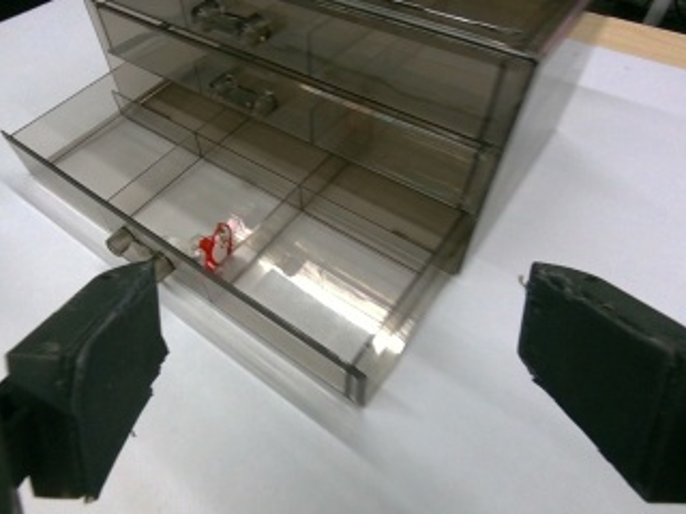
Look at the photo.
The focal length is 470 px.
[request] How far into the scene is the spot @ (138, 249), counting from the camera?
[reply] about 7.8 in
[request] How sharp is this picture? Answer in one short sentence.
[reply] The picture is a little soft and blurry, without much fine detail.
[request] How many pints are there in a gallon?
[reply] Eight pints
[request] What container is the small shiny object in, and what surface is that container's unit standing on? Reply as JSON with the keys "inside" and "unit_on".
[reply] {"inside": "open bottom drawer", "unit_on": "table"}
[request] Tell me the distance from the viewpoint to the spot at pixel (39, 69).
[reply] about 12.5 in
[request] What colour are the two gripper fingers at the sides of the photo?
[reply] Black
